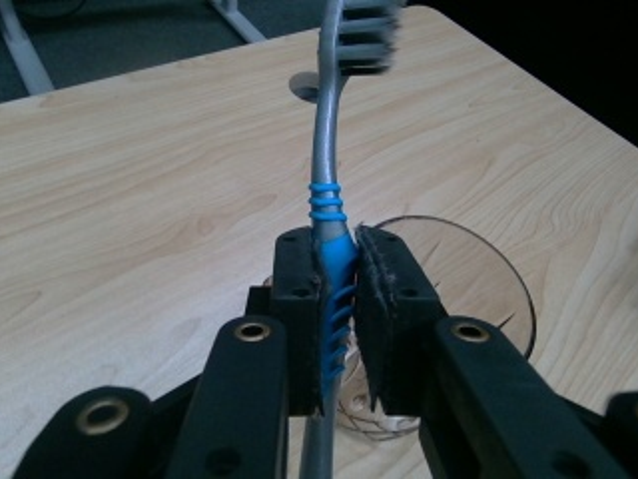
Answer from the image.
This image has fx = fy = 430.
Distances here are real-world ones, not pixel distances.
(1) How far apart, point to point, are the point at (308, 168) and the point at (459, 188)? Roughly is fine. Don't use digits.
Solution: one hundred twenty-six millimetres
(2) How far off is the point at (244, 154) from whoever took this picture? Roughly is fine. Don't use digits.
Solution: three hundred thirty-seven millimetres
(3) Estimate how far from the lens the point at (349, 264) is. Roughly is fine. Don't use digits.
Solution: one hundred one millimetres
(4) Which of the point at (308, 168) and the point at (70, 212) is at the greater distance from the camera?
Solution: the point at (308, 168)
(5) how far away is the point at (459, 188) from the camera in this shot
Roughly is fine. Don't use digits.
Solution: three hundred sixty-two millimetres
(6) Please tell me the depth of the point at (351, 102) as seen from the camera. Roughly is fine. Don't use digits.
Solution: four hundred two millimetres
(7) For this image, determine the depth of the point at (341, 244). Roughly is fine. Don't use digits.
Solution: ninety-nine millimetres
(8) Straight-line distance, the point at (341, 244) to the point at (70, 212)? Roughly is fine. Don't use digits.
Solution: two hundred forty-four millimetres
